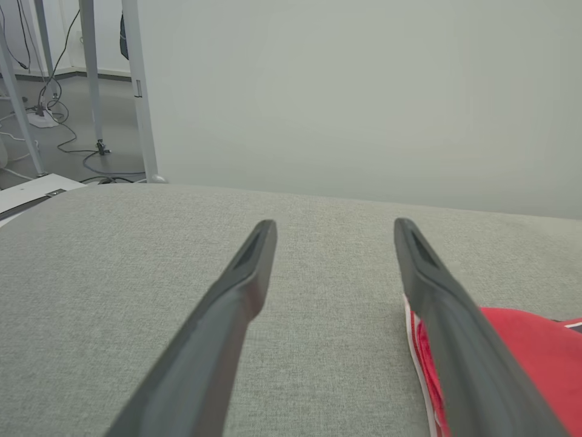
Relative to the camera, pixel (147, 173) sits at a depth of 26.5 inches.
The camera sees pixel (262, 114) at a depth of 23.3 inches.
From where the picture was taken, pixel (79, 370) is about 7.9 inches away.
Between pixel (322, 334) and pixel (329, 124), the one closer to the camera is pixel (322, 334).
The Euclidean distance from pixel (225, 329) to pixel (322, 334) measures 7.0 inches.
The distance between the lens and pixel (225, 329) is 2.8 inches.
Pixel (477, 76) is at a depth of 20.5 inches.
